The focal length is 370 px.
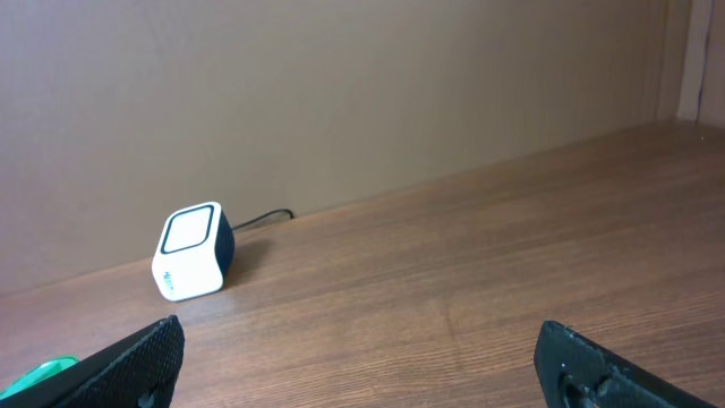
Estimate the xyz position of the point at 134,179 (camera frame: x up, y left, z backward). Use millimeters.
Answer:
(38, 370, -600)

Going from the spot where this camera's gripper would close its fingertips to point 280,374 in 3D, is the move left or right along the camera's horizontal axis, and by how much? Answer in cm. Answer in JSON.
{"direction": "left", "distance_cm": 7.2}

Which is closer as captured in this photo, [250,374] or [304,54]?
[250,374]

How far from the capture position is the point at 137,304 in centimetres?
52.2

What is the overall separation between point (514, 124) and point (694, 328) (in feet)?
1.283

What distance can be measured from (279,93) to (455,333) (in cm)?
41.7

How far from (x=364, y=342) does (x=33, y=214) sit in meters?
0.631

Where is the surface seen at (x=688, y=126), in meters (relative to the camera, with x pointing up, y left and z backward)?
(0.117, -0.505, -0.559)

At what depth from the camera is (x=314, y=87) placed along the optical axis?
553 millimetres

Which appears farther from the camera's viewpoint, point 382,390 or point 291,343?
point 291,343

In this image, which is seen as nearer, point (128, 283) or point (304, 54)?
point (304, 54)

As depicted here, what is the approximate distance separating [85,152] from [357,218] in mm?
443

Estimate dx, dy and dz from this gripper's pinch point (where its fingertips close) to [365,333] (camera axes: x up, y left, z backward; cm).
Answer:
(-9.2, -0.6, -25.9)

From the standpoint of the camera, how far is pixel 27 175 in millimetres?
587

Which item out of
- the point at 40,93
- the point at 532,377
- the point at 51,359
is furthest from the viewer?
the point at 40,93

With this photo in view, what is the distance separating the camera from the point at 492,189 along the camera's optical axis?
542 millimetres

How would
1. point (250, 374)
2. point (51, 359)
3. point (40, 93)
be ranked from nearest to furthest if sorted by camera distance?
point (250, 374), point (51, 359), point (40, 93)

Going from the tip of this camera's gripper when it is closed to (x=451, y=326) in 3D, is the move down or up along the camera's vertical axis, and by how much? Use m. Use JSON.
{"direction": "down", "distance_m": 0.078}

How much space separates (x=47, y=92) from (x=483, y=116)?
66.0cm

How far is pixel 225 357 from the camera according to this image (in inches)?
14.75

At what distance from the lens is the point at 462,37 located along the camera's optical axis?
535 millimetres

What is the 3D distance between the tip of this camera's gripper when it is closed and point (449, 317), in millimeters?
273

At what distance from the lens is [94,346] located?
0.456 meters

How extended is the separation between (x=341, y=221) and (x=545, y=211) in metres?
0.289

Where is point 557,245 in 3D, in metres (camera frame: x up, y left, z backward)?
(-0.046, -0.214, -0.394)

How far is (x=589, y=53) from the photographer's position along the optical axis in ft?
1.812

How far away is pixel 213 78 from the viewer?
541 millimetres
